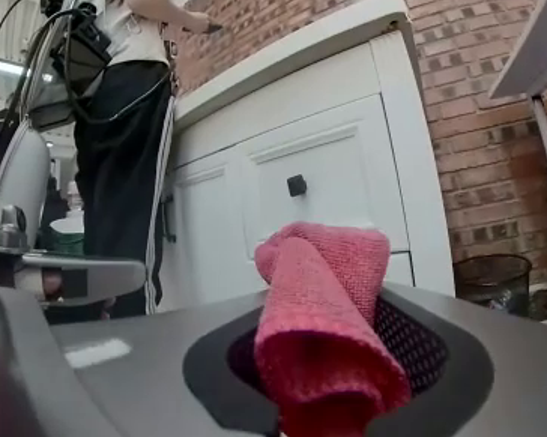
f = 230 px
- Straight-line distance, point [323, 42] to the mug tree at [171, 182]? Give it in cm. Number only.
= No mug tree in view
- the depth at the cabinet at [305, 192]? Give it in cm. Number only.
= 36.0
